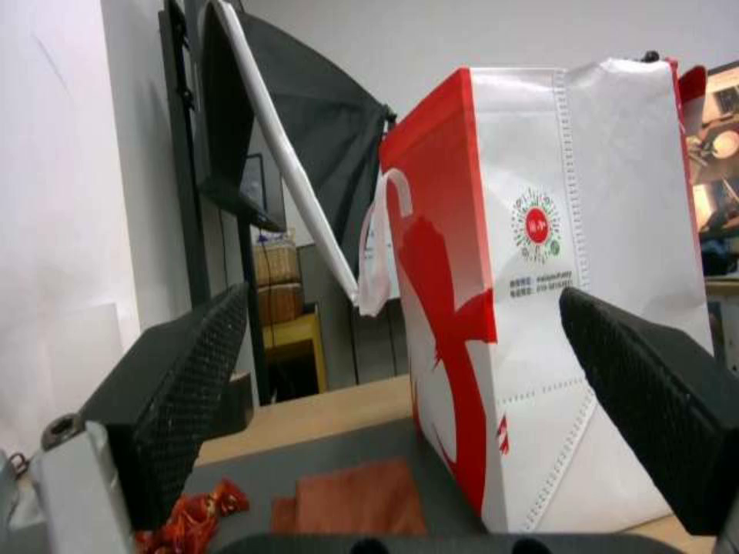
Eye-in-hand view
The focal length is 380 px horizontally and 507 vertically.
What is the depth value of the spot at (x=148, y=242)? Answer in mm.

906

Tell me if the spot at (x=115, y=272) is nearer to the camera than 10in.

no

